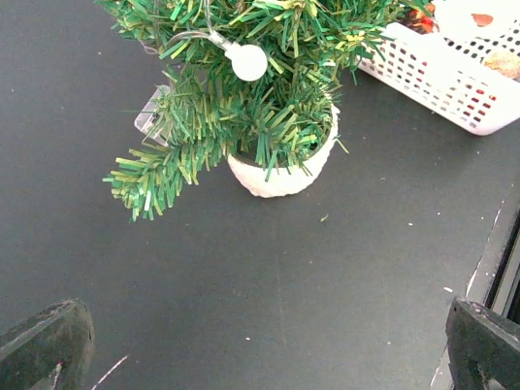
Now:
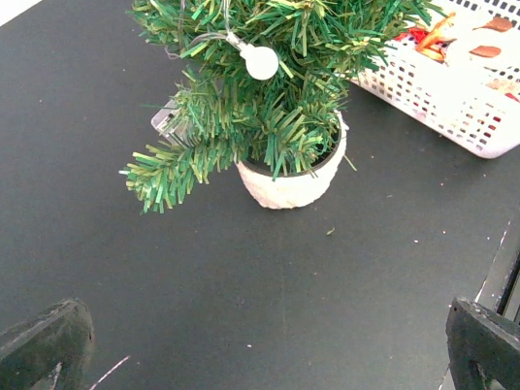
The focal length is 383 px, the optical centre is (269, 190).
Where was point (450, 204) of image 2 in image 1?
[444, 184]
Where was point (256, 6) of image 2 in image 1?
[240, 2]
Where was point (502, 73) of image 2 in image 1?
[494, 43]
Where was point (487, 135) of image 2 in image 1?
[481, 113]
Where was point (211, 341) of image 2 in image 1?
[210, 336]
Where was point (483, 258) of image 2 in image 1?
[477, 238]
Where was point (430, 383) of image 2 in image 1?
[427, 366]
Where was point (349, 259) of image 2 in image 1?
[344, 246]
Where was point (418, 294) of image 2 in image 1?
[414, 278]
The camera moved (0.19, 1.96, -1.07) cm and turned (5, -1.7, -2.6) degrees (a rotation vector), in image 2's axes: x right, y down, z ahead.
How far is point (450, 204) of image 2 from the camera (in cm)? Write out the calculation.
In image 1: (444, 184)
Lens distortion: small
With the camera's turn undone = (444, 184) rotated by (-5, 1.7, 2.6) degrees = (458, 226)
Parallax in y = 226 - 204 = 22 px
Pixels from centre = 226 - 190 = 36 px
Depth = (focal length * move down - pixels from centre * move ahead) / parallax = (383 * 1.96 - 36 * (-1.07)) / 22 = (750.68 - (-38.52)) / 22 = 789.2 / 22 = 35.9 cm
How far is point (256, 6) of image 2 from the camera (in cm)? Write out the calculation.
In image 1: (240, 2)
Lens distortion: small
With the camera's turn undone = (240, 2) rotated by (-5, 1.7, 2.6) degrees = (260, 41)
Parallax in y = 41 - 6 = 35 px
Pixels from centre = 41 - 190 = -149 px
Depth = (focal length * move down - pixels from centre * move ahead) / parallax = (383 * 1.96 - (-149) * (-1.07)) / 35 = (750.68 - 159.43) / 35 = 591.25 / 35 = 16.9 cm
